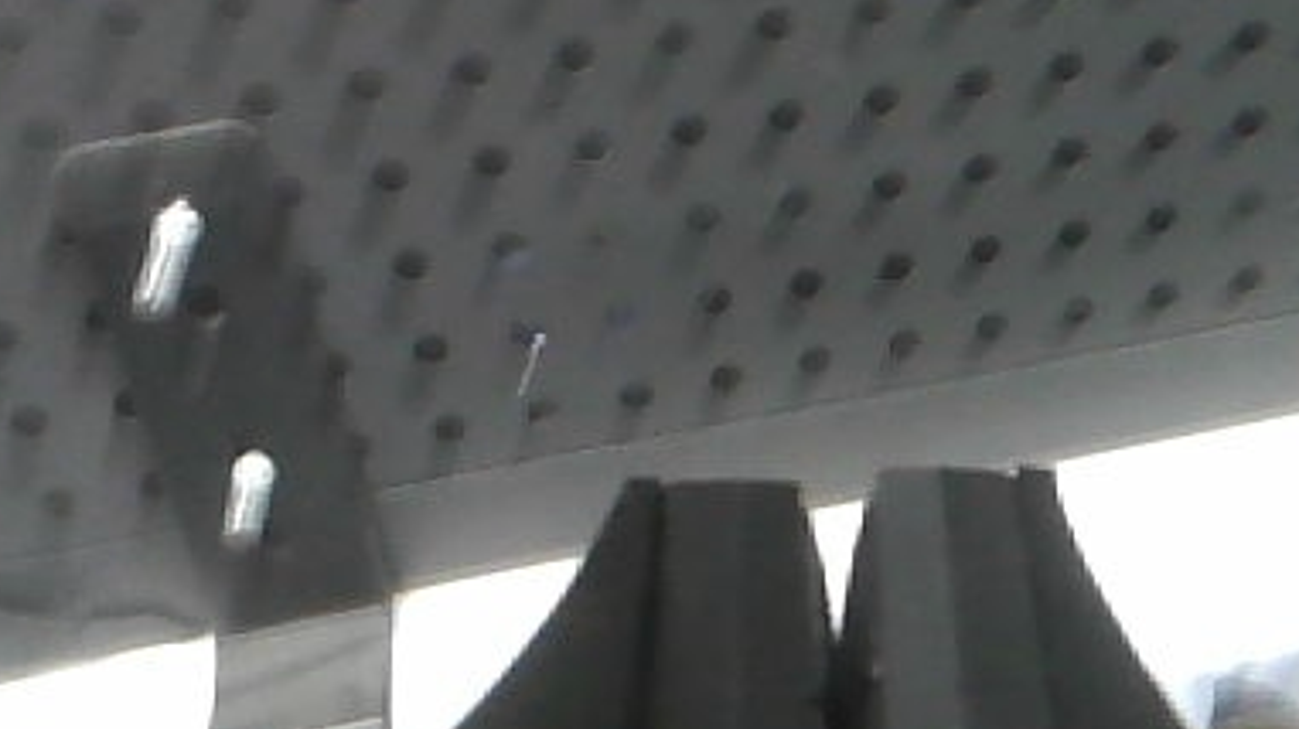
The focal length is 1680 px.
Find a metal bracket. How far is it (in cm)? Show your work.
Location: (172, 216)
Endpoints: (173, 513), (364, 462)
Span in pixels = √((364 − 173)² + (513 − 462)²) = 198 px
Actual span ≈ 3.2 cm
Distance from the camera = focal length × actual span ÷ span in pixels = 1680 × 3.2 ÷ 198 = 27.2 cm
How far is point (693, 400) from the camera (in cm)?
29.6
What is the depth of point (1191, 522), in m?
0.309
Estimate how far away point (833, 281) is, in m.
0.292
